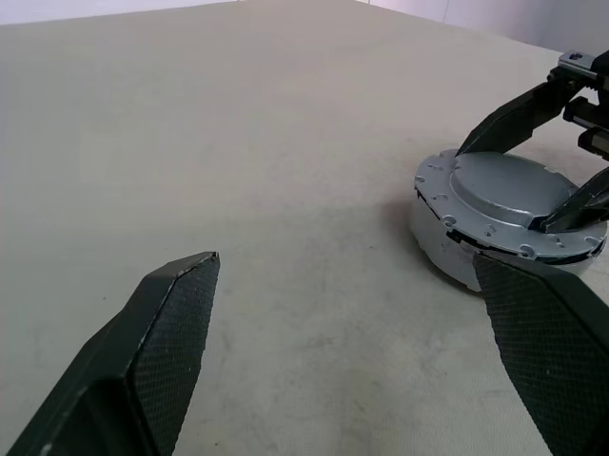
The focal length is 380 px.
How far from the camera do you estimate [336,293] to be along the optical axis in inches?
7.09

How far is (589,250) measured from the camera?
158 mm

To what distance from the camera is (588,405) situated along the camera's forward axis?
2.43 inches

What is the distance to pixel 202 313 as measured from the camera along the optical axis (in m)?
0.088

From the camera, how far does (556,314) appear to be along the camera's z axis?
2.72 inches

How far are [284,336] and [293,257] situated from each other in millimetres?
48

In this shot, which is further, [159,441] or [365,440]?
[365,440]

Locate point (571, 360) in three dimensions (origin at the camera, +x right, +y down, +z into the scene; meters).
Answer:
(0.047, 0.023, 0.065)

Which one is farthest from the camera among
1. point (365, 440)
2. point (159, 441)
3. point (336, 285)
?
point (336, 285)

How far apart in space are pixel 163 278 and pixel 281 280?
0.366 feet

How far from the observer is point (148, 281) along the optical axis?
7.4 cm

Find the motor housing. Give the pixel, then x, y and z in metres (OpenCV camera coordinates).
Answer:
(446, 255), at (0.069, 0.012, 0.183)

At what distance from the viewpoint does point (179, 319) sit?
74 millimetres

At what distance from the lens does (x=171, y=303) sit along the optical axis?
71mm

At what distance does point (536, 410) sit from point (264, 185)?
0.198 metres

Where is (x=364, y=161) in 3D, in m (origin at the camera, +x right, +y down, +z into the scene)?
(0.043, -0.051, 0.276)
